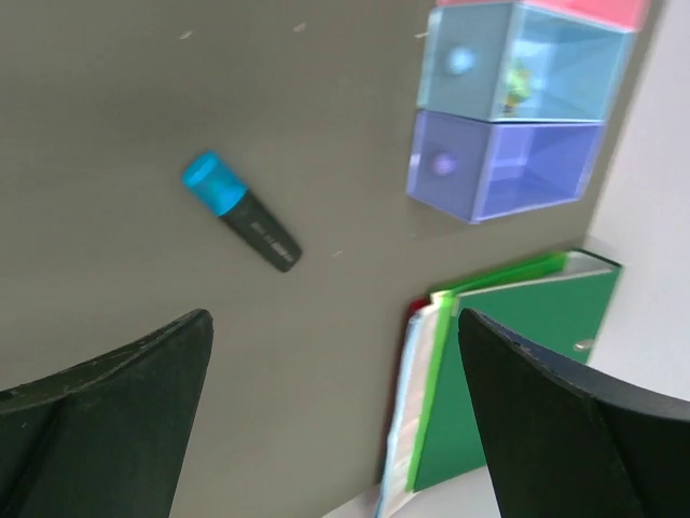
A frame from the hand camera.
How long would the blue-ended marker at (243, 214) be if I held it up to a ruler? Round it.
10 centimetres.
From where this photo was taken, how far away is the blue bin at (474, 93)? Round it.
30 centimetres.
Along the viewing direction, how far away is the violet-blue bin at (464, 140)? Round it.
32 centimetres.
